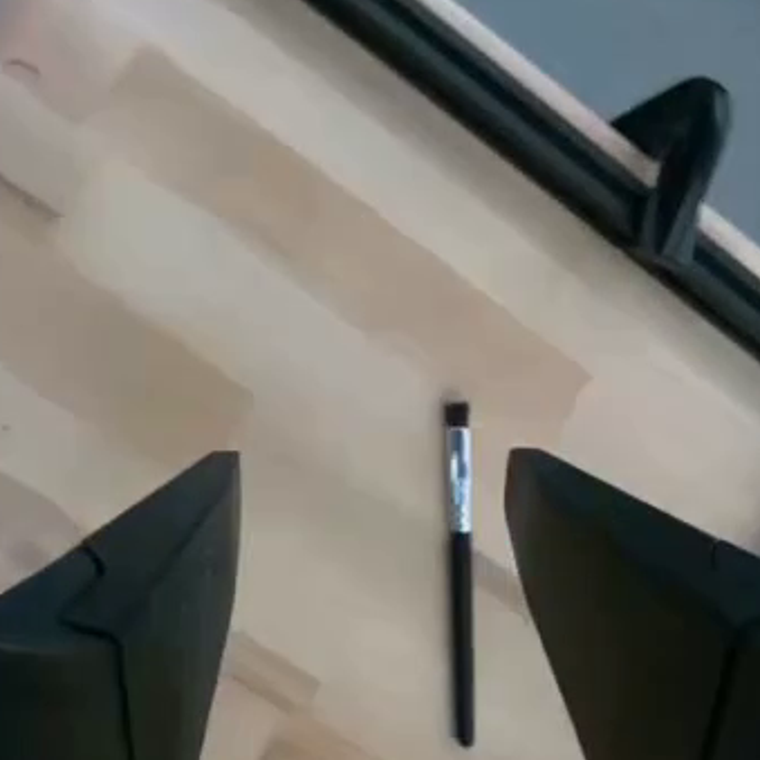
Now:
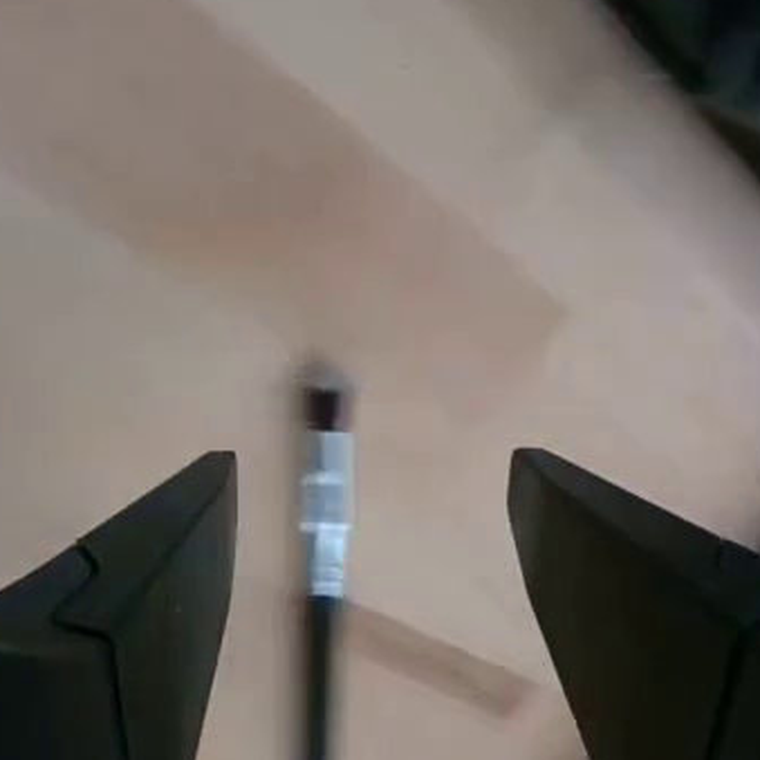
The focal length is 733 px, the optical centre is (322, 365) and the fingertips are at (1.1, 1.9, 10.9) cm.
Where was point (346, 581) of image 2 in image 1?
[472, 527]
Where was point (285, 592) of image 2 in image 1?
[441, 530]
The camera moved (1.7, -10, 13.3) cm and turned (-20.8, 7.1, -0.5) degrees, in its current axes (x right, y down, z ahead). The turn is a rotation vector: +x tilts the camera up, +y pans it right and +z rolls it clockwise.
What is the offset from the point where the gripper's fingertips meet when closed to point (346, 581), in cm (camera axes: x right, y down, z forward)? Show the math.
Match in image 1: (472, 527)
Lens distortion: small
Without the rotation = (472, 527) rotated by (20.8, -7.1, 0.5) degrees = (377, 258)
Shift in y = 258 − 581 = -323 px
Pixels from centre = 258 − 365 = -107 px
Depth = (focal length × move down − pixels from centre × move ahead) / shift = (733 × (-10) − (-107) × 13.3) / (-323) = (-7330 − (-1423.1)) / (-323) = -5906.9 / (-323) = 18.3 cm
Right of the camera = (x − centre x) × depth / focal length = (346 − 322) × 18.3 / 733 = 0.6 cm
Down from the camera = (y − centre y) × depth / focal length = (581 − 365) × 18.3 / 733 = 5.4 cm
From the fingertips = (right, down, depth) − fingertips = (0.6, 5.4, 18.3) − (1.1, 1.9, 10.9) = (-0.5, 3.5, 7.4) cm
Between the fingers? no
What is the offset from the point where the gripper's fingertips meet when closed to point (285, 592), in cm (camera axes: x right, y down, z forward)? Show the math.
Match in image 1: (441, 530)
Lens distortion: small
Without the rotation = (441, 530) rotated by (20.8, -7.1, 0.5) degrees = (347, 260)
Shift in y = 260 − 592 = -332 px
Pixels from centre = 260 − 365 = -105 px
Depth = (focal length × move down − pixels from centre × move ahead) / shift = (733 × (-10) − (-105) × 13.3) / (-332) = (-7330 − (-1396.5)) / (-332) = -5933.5 / (-332) = 17.9 cm
Right of the camera = (x − centre x) × depth / focal length = (285 − 322) × 17.9 / 733 = -0.9 cm
Down from the camera = (y − centre y) × depth / focal length = (592 − 365) × 17.9 / 733 = 5.5 cm
From the fingertips = (right, down, depth) − fingertips = (-0.9, 5.5, 17.9) − (1.1, 1.9, 10.9) = (-2.0, 3.6, 7.0) cm
Between the fingers? no
